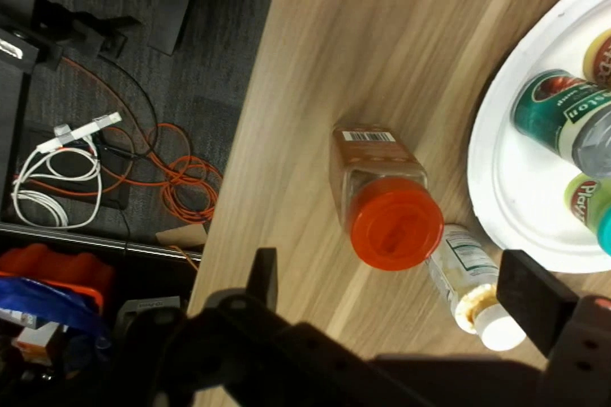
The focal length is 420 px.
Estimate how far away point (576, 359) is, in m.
0.087
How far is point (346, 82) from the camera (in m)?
0.263
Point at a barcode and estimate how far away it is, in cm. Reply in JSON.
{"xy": [353, 136], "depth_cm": 24.8}
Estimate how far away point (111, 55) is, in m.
0.382
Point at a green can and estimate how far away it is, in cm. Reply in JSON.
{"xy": [592, 125], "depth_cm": 21.5}
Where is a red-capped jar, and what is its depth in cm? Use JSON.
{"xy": [388, 211], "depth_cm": 18.5}
